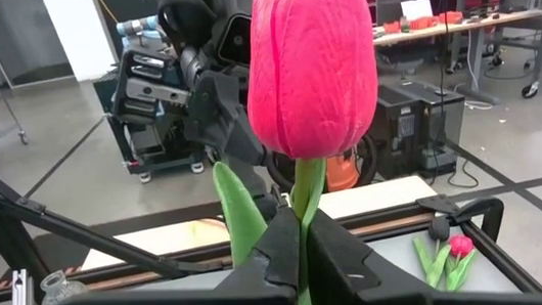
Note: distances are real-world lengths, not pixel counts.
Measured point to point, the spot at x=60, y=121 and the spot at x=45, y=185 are 6.5 ft apart.
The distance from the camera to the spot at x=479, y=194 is 6.4 ft.
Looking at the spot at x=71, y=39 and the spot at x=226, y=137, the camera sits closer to the spot at x=226, y=137.
